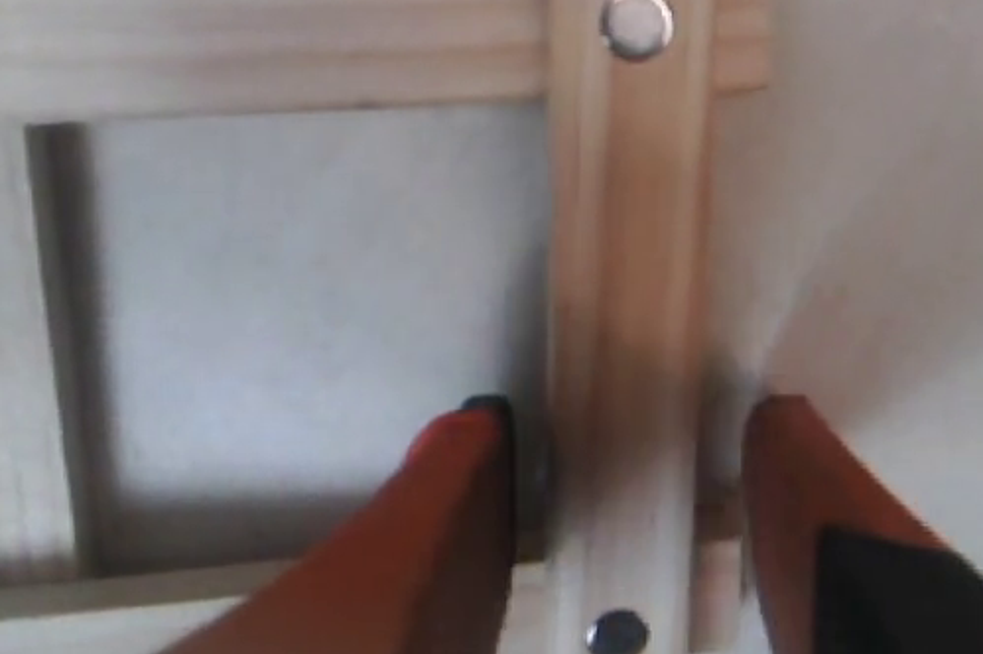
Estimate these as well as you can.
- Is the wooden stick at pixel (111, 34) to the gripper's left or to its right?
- Left!
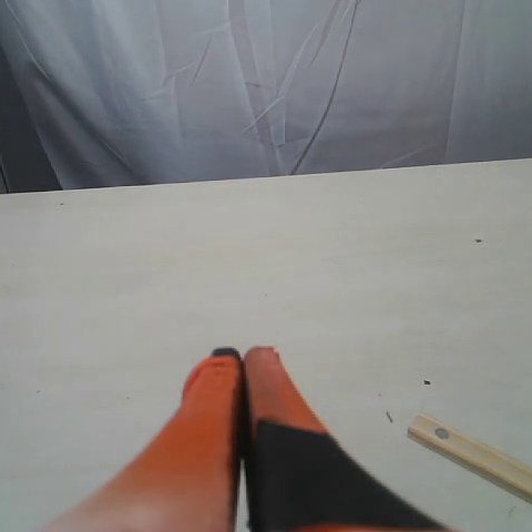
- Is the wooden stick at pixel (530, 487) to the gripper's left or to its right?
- Right!
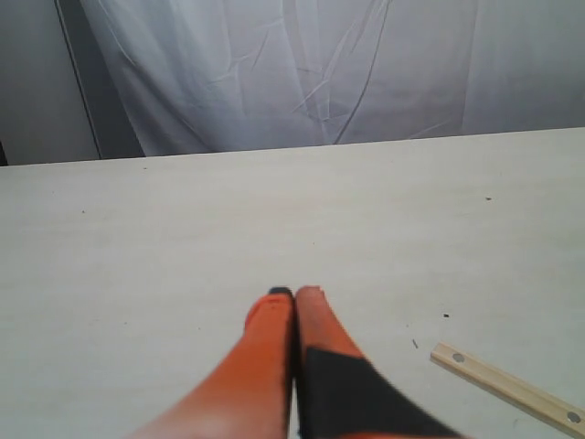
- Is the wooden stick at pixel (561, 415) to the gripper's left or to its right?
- Right!
